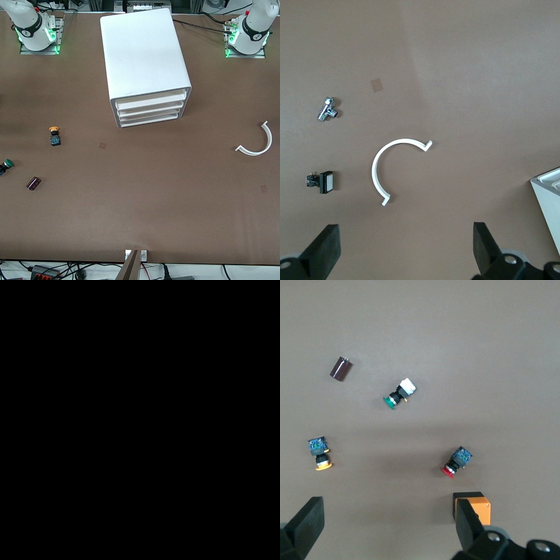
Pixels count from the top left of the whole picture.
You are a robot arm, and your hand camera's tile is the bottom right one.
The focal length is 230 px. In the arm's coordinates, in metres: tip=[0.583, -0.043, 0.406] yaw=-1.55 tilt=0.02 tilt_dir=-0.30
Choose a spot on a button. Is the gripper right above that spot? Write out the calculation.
Button: at (319, 452)
Going straight down, the gripper lands at: (400, 428)
Error right in the image: about -0.196 m
Error up in the image: about -0.052 m
Image right, in the arm's axes = (cos(yaw), sin(yaw)) = (cos(-1.55), sin(-1.55)) = (0.021, -1.000)
Image up, in the arm's axes = (-sin(yaw), cos(yaw)) = (1.000, 0.021)
Move = error right * image right + error up * image up = -0.196 * (0.021, -1.000) + (-0.052) * (1.000, 0.021) = (-0.056, 0.195) m
Goal = tip + move = (0.583, -0.043) + (-0.056, 0.195) = (0.527, 0.152) m
Distance to move = sqrt((-0.056)^2 + 0.195^2) = 0.203 m
Lined up (within 0.02 m)? 0.203 >= 0.02, so no
